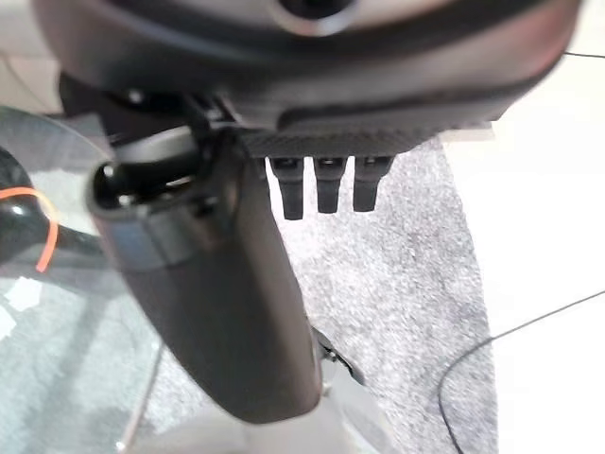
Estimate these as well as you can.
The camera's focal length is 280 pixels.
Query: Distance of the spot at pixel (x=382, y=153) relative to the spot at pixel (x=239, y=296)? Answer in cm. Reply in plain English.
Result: Between the spot at pixel (x=239, y=296) and the spot at pixel (x=382, y=153), the distance is 5.4cm.
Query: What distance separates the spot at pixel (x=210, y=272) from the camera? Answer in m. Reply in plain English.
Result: From the lens, the spot at pixel (x=210, y=272) is about 0.063m away.
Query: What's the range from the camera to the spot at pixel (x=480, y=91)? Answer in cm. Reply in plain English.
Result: Measured from the camera, the spot at pixel (x=480, y=91) is 5.4cm away.
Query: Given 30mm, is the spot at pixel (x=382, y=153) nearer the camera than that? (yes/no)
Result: No.
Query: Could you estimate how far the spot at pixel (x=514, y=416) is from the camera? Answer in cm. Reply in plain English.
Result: Seen from the camera, the spot at pixel (x=514, y=416) lies at a depth of 46.3cm.
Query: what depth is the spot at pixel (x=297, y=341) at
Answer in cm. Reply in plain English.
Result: The spot at pixel (x=297, y=341) has a depth from the camera of 8.8cm.
